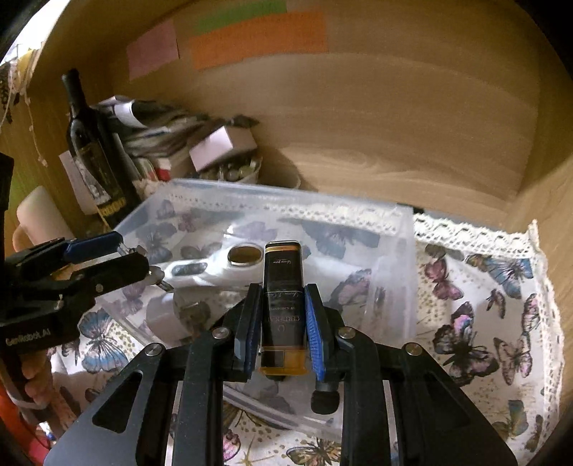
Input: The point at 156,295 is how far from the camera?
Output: 204 millimeters
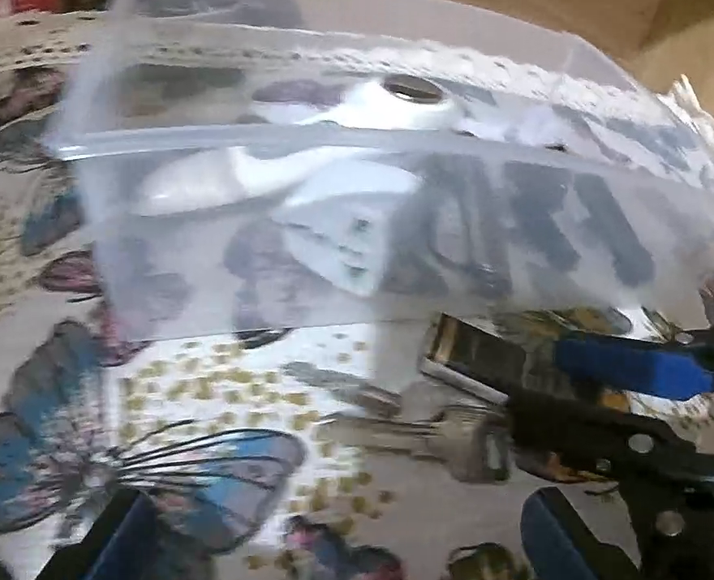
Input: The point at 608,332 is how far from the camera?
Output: 195 millimeters
